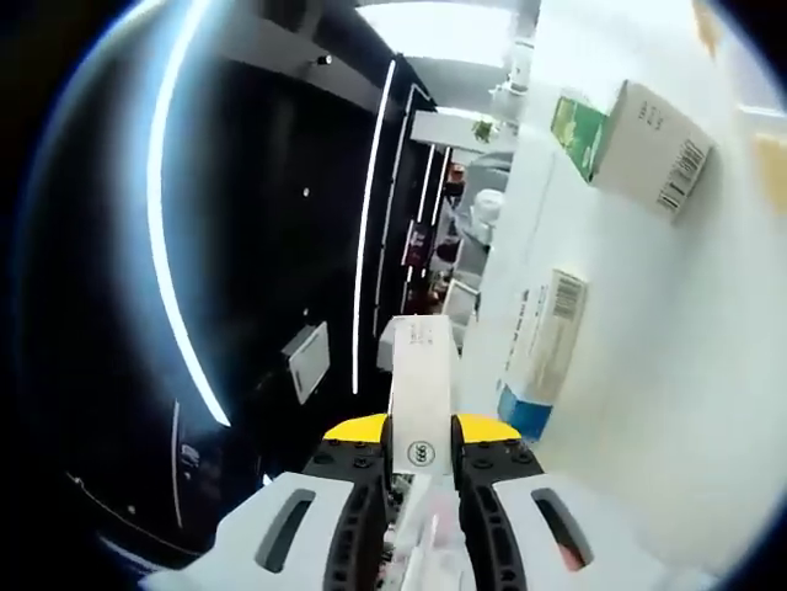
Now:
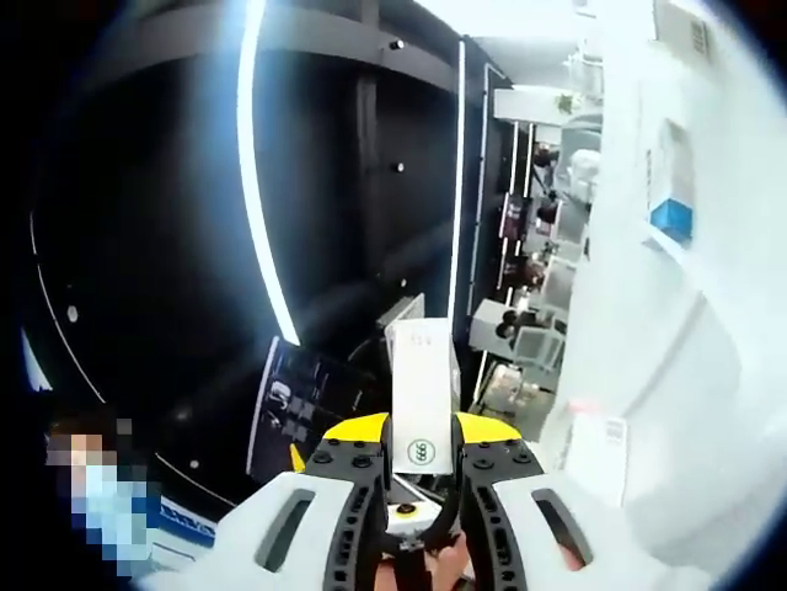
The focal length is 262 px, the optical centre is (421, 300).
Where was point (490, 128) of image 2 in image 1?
[404, 151]
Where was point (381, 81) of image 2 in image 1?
[303, 98]
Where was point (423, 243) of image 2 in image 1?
[326, 268]
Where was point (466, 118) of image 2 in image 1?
[381, 140]
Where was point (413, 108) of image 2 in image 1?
[330, 128]
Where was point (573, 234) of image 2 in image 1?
[473, 266]
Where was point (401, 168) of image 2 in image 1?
[306, 192]
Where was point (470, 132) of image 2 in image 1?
[383, 154]
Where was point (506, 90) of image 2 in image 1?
[427, 112]
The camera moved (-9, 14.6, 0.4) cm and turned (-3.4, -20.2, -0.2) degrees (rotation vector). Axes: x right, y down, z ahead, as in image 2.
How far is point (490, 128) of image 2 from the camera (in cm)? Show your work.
In image 1: (404, 151)
Lens distortion: too large to triangulate
Depth by eye ≈ 443.0 cm
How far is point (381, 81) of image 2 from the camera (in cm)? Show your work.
In image 1: (303, 98)
Lens distortion: too large to triangulate
Depth by eye ≈ 216.0 cm
